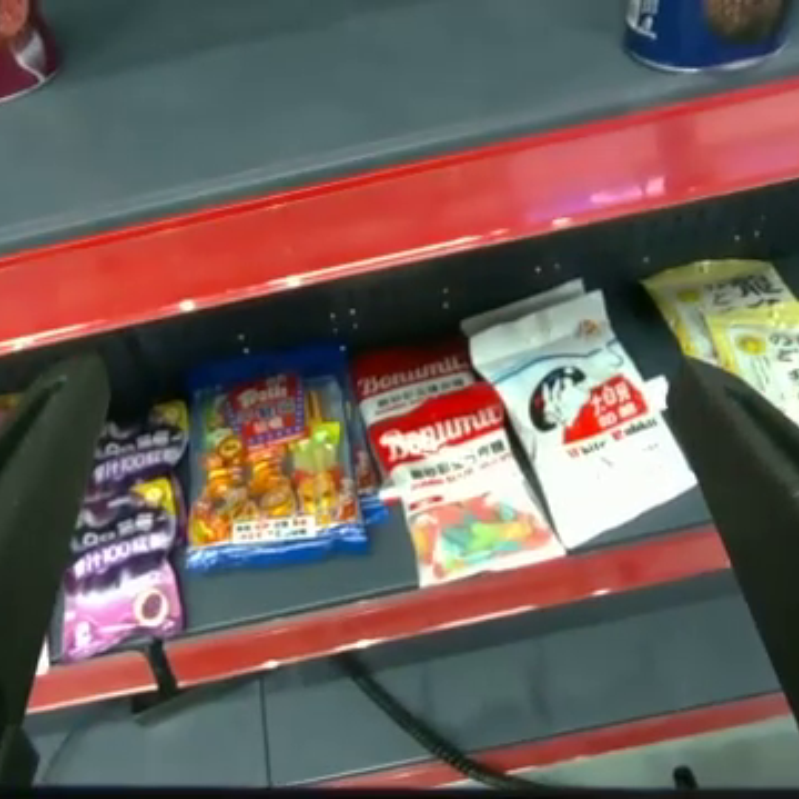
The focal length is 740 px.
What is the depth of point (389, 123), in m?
0.319
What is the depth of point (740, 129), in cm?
30.2
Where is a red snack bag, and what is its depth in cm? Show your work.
Location: (480, 529)
Edge pixels: (437, 398), (493, 569)
Apparent span = √((493 - 437)² + (569 - 398)²) = 180 px
Real span ≈ 16.4 cm
Depth = focal length · real span / apparent span = 740 · 16.4 / 180 = 67.4 cm
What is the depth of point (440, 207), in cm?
30.8
